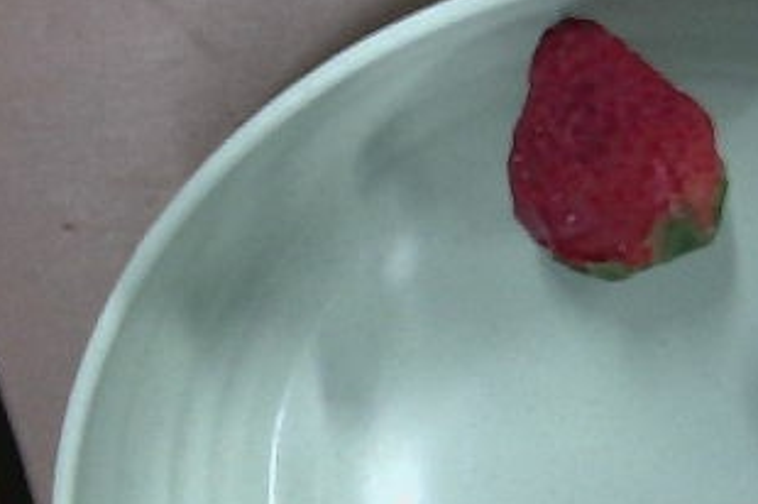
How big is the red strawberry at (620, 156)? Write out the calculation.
Physical span ≈ 3.0 cm
Opposite edges: (592, 272), (645, 60)
Span in pixels = √((645 - 592)² + (272 - 60)²) = 219 px
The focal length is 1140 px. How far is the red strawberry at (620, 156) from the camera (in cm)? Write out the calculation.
Depth = focal length × physical span / span in pixels = 1140 × 3.0 / 219 = 15.6 cm
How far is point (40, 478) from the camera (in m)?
0.20
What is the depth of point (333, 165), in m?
0.17
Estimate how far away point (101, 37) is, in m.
0.18
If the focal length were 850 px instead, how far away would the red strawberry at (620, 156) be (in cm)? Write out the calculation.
Depth = focal length × physical span / span in pixels = 850 × 3.0 / 219 = 11.6 cm
